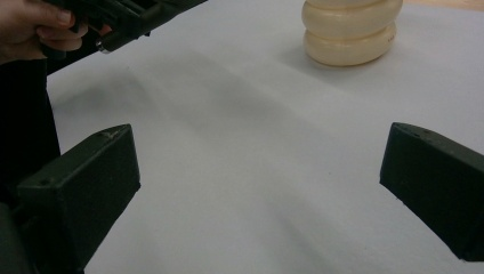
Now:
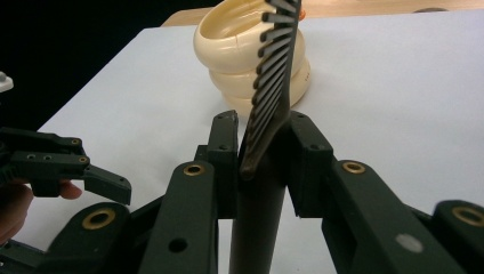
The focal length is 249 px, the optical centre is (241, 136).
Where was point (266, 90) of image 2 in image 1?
moved
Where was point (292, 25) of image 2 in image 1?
moved
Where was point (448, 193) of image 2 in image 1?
out of view
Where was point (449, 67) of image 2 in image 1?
out of view
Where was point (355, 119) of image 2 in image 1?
[425, 85]
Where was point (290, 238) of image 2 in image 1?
[329, 153]
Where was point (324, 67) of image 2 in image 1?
[408, 42]
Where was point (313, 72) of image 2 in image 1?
[395, 44]
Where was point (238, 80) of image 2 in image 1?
[326, 18]
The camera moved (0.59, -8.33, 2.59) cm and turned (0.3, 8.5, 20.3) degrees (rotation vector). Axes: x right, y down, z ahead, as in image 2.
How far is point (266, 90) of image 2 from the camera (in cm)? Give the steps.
Match in image 1: it moved, so can't triangulate
Depth by eye: about 7.6 cm
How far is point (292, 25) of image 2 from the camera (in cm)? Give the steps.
Match in image 1: it moved, so can't triangulate
Depth by eye: about 7.7 cm
